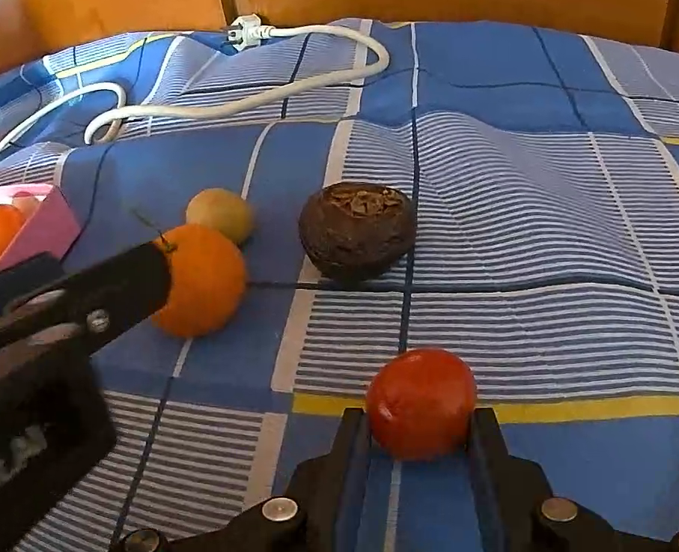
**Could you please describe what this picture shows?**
A gripper is holding a shiny red tomato above a blue patterned cloth, with an orange fruit, a smaller round yellowish-brown item, a dark brown wrinkled item, part of a pink box and a white power cable also in view.

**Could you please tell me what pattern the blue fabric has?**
The blue fabric has a plaid pattern with white stripes and some yellow lines.

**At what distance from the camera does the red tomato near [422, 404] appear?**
The depth is 10.8 cm.

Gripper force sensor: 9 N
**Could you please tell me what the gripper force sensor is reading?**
9 N

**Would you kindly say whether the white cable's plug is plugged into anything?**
No, the plug is lying loose on the fabric and is not plugged in.

